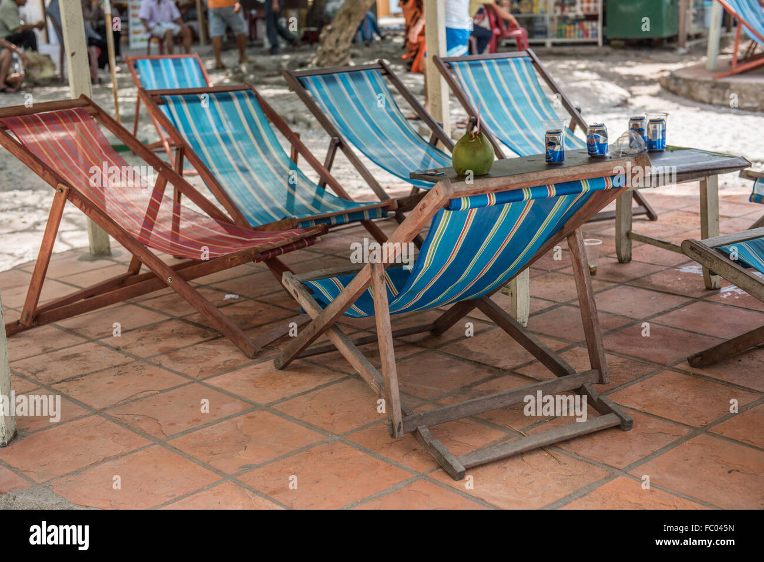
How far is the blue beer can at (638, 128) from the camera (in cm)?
340.2
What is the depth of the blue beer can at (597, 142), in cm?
259.4
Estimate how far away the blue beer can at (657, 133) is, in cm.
351.0
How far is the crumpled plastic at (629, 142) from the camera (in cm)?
311.9
